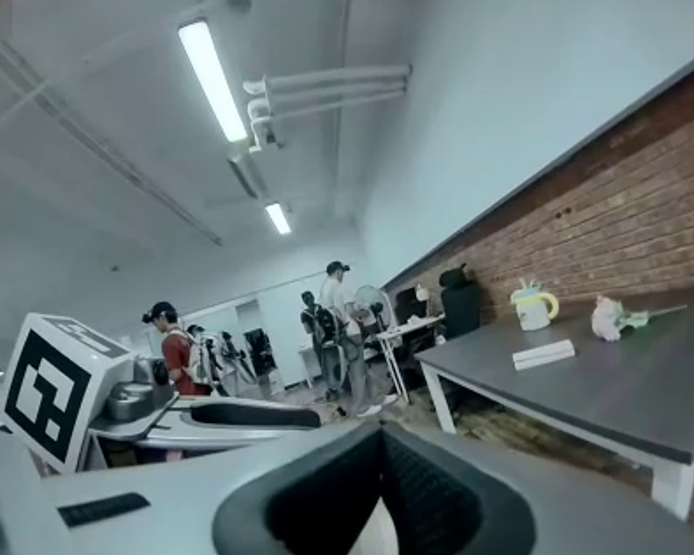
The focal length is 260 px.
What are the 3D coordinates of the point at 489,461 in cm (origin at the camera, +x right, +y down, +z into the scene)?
(4.0, 5.4, 6.0)

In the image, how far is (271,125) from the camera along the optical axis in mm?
2386

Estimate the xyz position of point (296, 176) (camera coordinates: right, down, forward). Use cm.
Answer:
(-74.2, -144.2, 370.6)

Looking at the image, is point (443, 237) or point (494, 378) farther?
point (443, 237)

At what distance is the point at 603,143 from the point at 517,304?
2.674 ft

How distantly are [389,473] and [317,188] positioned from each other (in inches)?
173.74

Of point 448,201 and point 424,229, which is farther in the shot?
point 424,229

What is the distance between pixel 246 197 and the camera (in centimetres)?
409.5

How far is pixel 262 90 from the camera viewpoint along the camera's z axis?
169.3cm

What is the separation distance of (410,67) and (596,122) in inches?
64.68

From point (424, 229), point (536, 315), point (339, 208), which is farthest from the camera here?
point (339, 208)

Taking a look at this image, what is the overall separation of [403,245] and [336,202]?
200.3 centimetres

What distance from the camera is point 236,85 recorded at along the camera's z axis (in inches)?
69.66

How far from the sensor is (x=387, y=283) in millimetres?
4417

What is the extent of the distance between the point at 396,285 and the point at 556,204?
3.247 m

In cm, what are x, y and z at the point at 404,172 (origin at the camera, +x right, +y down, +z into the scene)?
(56.7, -106.3, 255.2)

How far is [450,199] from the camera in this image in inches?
75.41

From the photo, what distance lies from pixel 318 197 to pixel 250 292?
2.216m

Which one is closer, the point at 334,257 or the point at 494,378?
the point at 494,378

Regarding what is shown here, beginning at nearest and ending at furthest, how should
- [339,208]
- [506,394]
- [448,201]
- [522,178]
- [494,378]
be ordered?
[506,394] → [494,378] → [522,178] → [448,201] → [339,208]

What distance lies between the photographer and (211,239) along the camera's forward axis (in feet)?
16.286

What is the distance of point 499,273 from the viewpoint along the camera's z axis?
5.735 feet

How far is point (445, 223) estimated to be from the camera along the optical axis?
210.6cm
